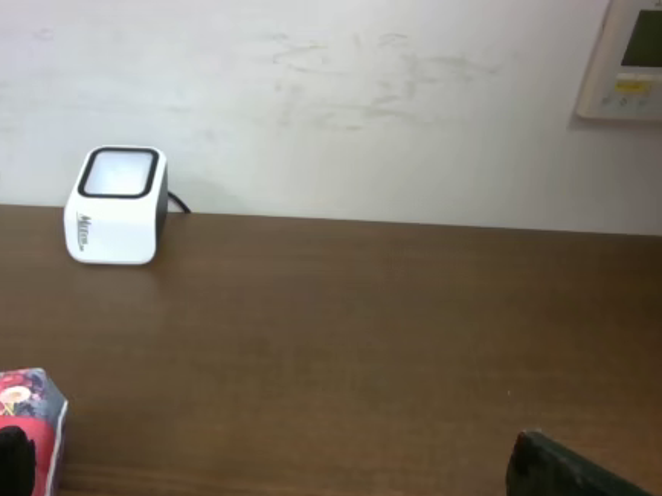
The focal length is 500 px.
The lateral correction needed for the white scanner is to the left.
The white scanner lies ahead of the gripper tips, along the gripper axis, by 15.3 in.
